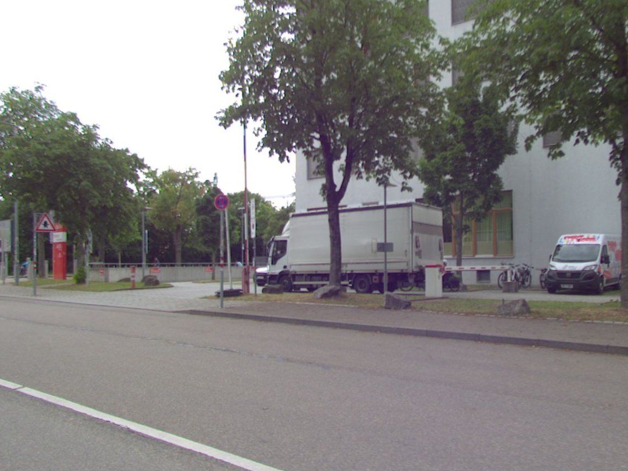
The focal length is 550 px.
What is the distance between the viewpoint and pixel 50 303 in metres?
19.7

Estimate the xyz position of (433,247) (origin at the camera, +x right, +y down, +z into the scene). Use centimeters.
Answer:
(472, 46, 2164)

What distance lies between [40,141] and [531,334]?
24.3 metres

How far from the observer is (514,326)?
10037 millimetres

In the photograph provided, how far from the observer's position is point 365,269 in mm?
21813

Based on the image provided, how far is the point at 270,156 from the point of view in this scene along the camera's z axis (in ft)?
52.5

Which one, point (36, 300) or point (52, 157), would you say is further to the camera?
point (52, 157)

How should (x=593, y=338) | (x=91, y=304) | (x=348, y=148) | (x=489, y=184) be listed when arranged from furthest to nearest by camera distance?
(x=489, y=184), (x=91, y=304), (x=348, y=148), (x=593, y=338)

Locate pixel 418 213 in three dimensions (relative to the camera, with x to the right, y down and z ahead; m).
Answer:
(3.99, -0.83, 20.97)

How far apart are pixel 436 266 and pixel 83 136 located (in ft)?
55.8

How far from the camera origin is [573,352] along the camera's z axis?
26.0 ft

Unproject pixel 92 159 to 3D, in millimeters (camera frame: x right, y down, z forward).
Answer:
(-10232, -3390, 26181)

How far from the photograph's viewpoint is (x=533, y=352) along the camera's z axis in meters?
8.09

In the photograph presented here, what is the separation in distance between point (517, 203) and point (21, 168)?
24.0m

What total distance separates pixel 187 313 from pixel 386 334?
6.23m

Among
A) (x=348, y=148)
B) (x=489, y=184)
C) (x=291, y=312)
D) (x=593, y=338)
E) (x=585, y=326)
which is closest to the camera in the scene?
(x=593, y=338)

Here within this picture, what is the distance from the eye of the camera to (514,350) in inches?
323

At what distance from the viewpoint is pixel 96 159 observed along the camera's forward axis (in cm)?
2622

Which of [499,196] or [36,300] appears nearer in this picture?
[36,300]

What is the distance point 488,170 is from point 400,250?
7.72 meters

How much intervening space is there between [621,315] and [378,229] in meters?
11.6

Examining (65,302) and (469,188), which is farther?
(469,188)

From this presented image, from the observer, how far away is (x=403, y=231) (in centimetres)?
2081
